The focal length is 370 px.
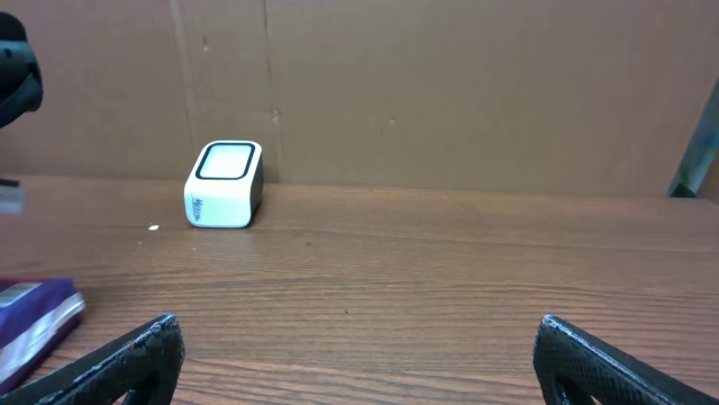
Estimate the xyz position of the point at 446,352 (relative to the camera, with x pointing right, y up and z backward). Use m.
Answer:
(0.079, -0.132, -0.316)

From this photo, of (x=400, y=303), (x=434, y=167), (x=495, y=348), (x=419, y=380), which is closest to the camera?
(x=419, y=380)

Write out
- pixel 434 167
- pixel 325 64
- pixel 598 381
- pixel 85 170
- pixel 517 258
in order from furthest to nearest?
pixel 85 170 > pixel 434 167 > pixel 325 64 > pixel 517 258 > pixel 598 381

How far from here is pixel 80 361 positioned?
2.67 inches

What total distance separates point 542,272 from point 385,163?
30.2cm

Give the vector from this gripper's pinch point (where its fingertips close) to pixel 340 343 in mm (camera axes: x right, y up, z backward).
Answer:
(-13, -92, -228)

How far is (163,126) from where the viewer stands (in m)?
0.62

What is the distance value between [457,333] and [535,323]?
7.9cm

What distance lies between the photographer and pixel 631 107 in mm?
560

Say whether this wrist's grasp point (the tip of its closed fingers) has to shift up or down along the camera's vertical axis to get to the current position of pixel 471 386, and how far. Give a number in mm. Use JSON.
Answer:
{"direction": "down", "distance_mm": 111}

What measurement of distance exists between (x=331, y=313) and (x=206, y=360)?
0.12 m

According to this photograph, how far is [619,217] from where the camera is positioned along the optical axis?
1.802 ft

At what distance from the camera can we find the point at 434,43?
0.54 metres

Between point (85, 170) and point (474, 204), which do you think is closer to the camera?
point (474, 204)

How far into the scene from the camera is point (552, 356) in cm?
8.6

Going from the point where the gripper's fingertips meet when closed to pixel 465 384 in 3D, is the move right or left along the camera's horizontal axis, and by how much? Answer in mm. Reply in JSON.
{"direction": "right", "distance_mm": 87}

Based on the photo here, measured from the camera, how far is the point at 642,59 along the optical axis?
53.1 cm

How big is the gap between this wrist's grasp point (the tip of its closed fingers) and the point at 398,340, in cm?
25.3

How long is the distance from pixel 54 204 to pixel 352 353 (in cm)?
54.6

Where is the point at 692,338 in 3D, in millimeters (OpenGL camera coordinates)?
(311, -127, -334)

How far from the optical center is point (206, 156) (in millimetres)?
527

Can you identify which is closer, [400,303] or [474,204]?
[400,303]

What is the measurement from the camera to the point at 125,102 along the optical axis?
0.61 m

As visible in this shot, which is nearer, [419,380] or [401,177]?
[419,380]

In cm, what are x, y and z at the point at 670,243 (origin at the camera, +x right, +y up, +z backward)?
(42.1, -5.7, -48.4)

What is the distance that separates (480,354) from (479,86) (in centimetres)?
40.6

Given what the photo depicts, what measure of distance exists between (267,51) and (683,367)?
610 mm
